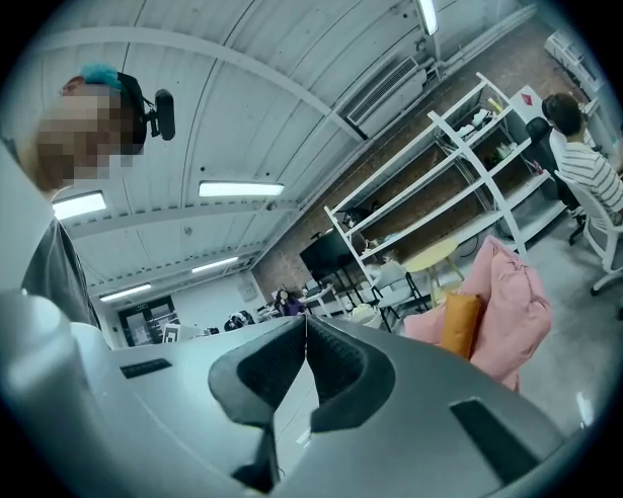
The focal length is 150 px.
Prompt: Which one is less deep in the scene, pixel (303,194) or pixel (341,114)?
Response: pixel (341,114)

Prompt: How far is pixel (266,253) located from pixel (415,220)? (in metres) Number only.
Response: 4.40

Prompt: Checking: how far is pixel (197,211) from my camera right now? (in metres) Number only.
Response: 1.98

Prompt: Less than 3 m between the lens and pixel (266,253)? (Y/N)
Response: N

